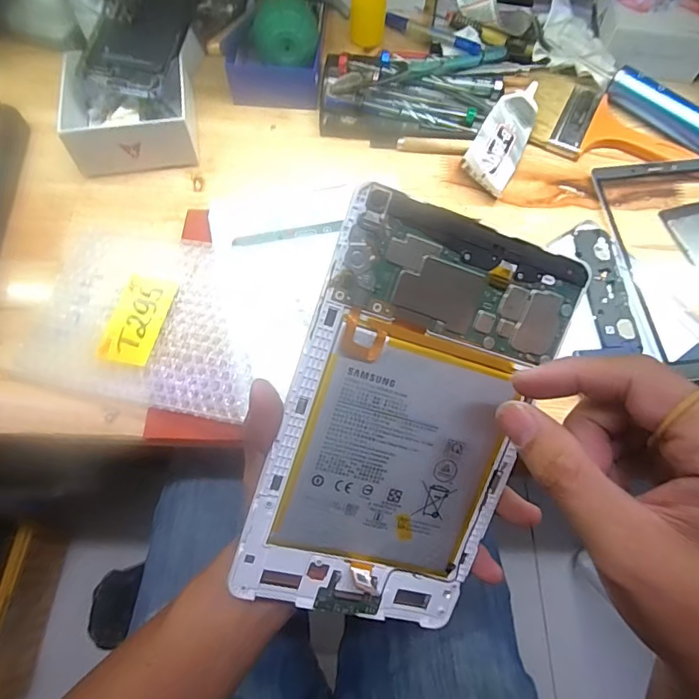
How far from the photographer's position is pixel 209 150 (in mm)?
437

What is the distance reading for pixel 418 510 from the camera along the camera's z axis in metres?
0.239

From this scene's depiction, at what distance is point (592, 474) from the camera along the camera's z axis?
0.171 meters

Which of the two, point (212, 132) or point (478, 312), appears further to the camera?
point (212, 132)

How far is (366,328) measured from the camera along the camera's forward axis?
0.215 meters

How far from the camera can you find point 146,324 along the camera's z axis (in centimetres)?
34.9

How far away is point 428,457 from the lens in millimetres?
234

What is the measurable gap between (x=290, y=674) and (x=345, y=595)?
0.251 metres

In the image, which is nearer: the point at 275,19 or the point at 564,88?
the point at 275,19

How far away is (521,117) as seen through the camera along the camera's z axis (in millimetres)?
431

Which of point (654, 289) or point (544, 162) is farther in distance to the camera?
point (544, 162)

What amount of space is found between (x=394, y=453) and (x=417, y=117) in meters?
0.338

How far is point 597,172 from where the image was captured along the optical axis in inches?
16.74

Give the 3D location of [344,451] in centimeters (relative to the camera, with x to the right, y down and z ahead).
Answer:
(-0.2, 4.9, 22.6)

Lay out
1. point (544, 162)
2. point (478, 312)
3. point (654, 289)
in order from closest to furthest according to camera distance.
point (478, 312) < point (654, 289) < point (544, 162)

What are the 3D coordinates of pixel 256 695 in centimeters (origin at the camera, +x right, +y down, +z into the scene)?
(-7.7, 28.6, 39.1)

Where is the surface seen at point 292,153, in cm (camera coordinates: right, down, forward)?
(-5.2, -18.0, 43.6)

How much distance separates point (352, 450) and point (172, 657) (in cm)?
15.8

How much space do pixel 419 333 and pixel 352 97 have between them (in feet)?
1.011

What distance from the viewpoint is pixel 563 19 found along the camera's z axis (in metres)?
0.482

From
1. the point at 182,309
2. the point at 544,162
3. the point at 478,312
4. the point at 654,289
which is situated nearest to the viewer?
the point at 478,312

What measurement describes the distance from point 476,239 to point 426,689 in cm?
37.4

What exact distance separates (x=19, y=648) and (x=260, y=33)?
1.011 metres
